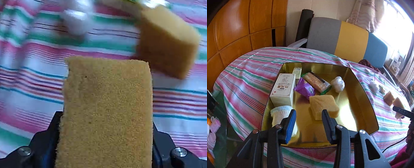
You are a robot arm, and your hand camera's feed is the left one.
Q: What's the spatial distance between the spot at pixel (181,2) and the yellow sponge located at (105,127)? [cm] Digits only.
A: 25.4
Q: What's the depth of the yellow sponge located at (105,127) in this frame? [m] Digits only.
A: 0.091
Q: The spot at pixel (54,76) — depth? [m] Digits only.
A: 0.211
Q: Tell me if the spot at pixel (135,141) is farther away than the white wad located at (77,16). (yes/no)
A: No
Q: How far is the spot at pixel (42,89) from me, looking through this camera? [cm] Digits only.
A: 20.3
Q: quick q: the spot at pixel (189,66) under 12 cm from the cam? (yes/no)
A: No
